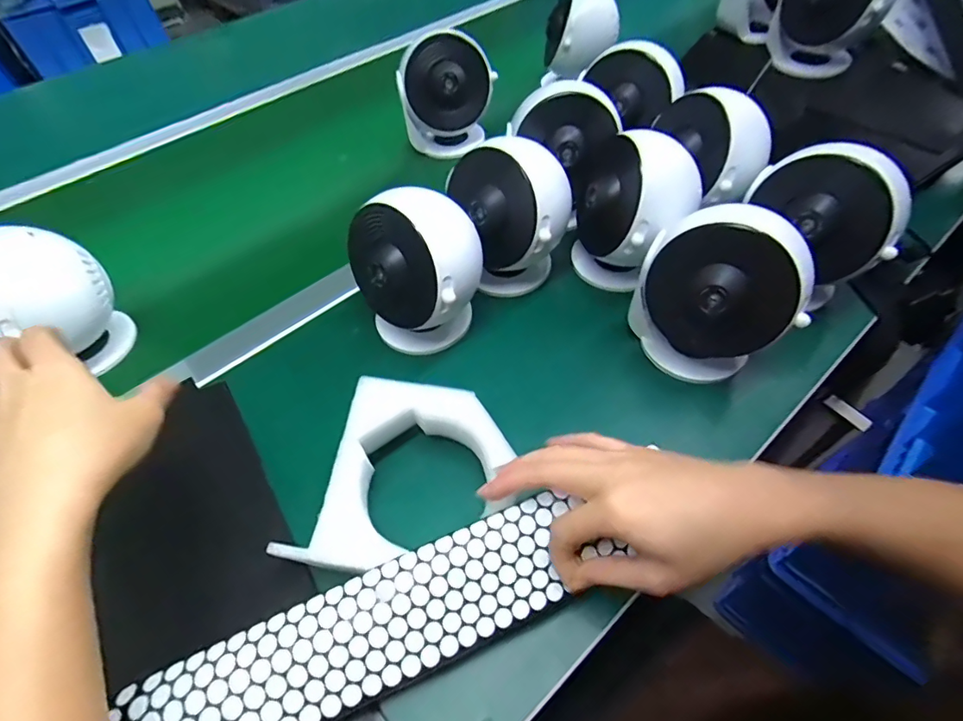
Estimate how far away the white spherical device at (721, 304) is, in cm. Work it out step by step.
Edges: (634, 291), (813, 290)
Real size ≈ 13.3 cm
Size in pixels = sqrt((813 - 634)^2 + (291 - 290)^2) = 179 px
Focal length ≈ 490 px
Depth = focal length * real size / size in pixels = 490 * 13.3 / 179 = 36.4 cm
